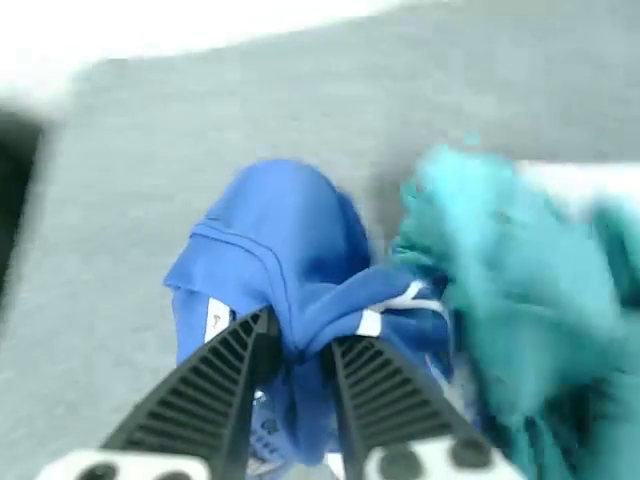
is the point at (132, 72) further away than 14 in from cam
yes
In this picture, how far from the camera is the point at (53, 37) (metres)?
0.454 m
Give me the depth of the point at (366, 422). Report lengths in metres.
0.087 m
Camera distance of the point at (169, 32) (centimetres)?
44.2 cm
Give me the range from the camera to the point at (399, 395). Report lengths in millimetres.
93 mm
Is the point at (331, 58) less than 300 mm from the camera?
no
